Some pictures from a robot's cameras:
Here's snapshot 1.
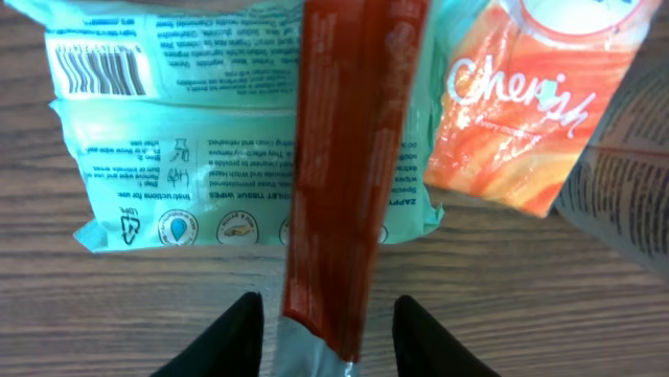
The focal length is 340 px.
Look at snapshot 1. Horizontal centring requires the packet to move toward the left.
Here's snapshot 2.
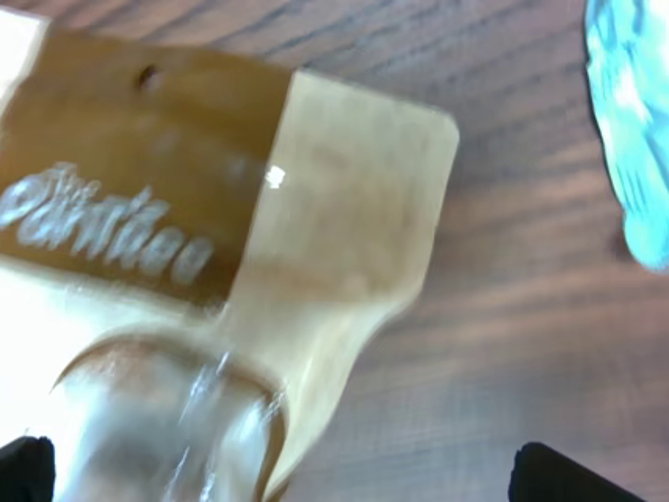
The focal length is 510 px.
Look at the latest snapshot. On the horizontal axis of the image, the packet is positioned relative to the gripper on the left.
